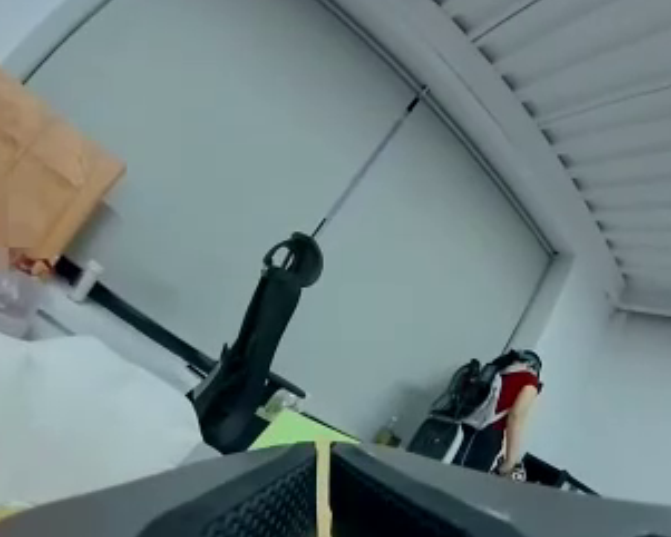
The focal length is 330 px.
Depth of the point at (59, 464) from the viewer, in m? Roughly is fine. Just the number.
0.47

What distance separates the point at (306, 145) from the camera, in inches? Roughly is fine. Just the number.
68

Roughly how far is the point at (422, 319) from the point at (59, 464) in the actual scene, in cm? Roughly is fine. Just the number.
190

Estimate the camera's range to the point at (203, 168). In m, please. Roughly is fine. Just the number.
1.53

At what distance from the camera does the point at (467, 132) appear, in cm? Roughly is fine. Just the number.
211

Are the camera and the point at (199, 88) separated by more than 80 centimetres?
Yes

